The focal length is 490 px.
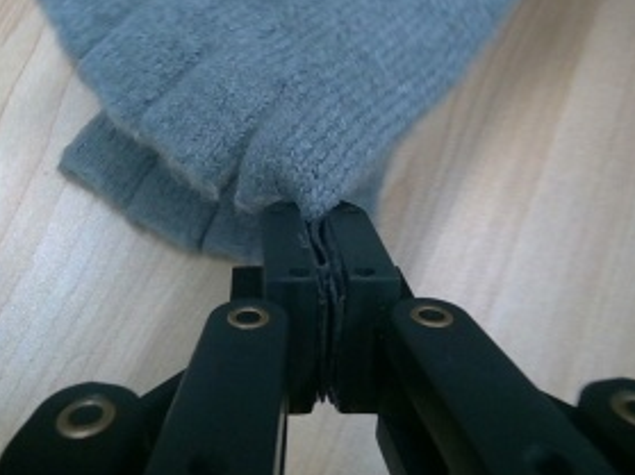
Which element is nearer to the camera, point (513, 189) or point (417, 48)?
point (417, 48)

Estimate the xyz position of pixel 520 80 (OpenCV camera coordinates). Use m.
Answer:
(0.070, -0.054, 0.178)

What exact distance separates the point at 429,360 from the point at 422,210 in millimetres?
94

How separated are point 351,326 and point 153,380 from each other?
70 mm

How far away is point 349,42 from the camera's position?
12.9 cm

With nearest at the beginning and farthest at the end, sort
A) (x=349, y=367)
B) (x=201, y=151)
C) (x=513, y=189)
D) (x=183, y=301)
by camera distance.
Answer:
(x=349, y=367) < (x=201, y=151) < (x=183, y=301) < (x=513, y=189)

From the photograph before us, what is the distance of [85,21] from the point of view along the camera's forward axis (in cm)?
12.8

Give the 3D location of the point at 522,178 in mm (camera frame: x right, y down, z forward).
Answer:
(66, -19, 166)

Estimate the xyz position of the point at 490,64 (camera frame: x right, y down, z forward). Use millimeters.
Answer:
(60, -60, 178)

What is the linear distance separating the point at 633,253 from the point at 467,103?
2.78 inches

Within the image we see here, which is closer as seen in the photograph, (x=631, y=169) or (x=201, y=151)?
(x=201, y=151)

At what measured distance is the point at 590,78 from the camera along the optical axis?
0.599 ft

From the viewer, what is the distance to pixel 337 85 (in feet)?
0.381

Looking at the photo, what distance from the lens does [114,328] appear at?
0.430 ft

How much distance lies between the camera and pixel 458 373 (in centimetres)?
6.5

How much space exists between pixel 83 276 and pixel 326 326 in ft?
0.269

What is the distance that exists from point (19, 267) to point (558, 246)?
0.531 ft

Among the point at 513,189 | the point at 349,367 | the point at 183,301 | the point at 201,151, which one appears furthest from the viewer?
the point at 513,189

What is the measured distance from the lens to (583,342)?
0.151 m

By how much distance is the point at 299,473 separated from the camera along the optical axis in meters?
0.127

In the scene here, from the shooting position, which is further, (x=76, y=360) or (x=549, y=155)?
(x=549, y=155)

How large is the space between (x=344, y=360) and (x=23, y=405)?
3.60 inches

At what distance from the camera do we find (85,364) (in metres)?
0.127
